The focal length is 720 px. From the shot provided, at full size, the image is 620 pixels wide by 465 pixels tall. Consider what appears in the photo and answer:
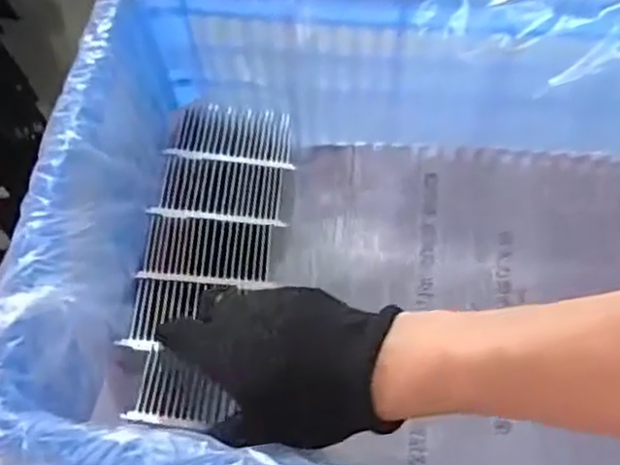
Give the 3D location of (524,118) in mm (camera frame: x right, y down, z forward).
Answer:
(163, -85, 562)

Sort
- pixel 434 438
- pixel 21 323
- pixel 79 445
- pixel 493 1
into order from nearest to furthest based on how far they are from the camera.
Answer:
pixel 79 445, pixel 21 323, pixel 493 1, pixel 434 438

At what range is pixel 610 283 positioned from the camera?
0.588 m

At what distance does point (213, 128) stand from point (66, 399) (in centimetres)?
25.2

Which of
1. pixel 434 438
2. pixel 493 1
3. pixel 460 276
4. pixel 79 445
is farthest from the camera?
pixel 460 276

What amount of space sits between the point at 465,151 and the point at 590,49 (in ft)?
0.514

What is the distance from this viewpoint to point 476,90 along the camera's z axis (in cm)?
54.2

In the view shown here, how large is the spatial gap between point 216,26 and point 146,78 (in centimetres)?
6.9

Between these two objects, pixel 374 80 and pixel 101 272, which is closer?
pixel 101 272

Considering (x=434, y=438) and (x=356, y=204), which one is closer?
(x=434, y=438)

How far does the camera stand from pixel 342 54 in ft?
1.709

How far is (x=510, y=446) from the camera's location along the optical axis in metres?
0.521

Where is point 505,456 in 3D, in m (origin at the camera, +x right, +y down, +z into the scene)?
(0.142, 0.164, 0.519)

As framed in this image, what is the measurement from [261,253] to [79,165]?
15.8cm

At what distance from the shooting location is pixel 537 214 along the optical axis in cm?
60.7

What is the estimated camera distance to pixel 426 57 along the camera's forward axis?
1.682ft

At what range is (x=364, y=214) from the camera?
0.618 metres

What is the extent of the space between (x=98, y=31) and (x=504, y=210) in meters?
0.348

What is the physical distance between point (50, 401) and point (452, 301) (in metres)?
0.321

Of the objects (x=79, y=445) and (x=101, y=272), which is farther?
(x=101, y=272)

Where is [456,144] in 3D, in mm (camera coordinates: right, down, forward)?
(120, -71, 601)

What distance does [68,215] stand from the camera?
0.433 metres

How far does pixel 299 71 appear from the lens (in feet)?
1.769
